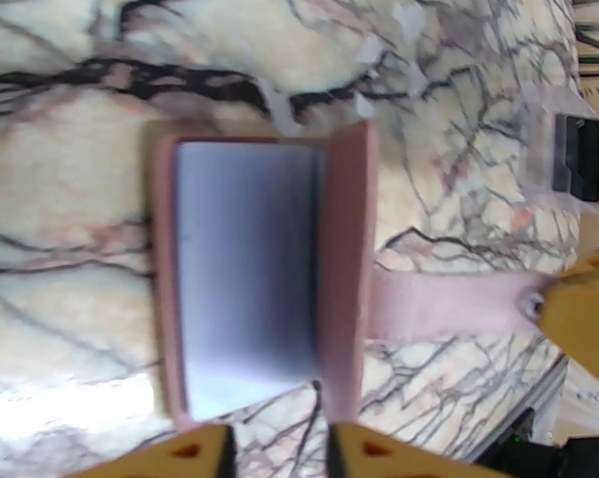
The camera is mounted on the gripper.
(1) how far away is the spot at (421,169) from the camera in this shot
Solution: Approximately 28.0 centimeters
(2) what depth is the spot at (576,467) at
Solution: Approximately 39.5 centimeters
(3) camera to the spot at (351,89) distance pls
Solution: Approximately 22.7 centimeters
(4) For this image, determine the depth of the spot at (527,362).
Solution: Approximately 50.4 centimeters
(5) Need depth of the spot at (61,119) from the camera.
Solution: Approximately 13.2 centimeters
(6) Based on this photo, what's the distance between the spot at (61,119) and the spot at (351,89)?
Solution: Approximately 13.8 centimeters
